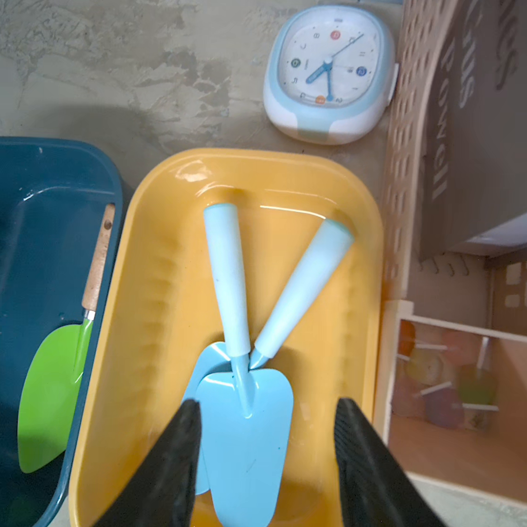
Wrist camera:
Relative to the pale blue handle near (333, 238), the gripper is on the left.
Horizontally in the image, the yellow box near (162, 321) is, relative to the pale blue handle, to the left.
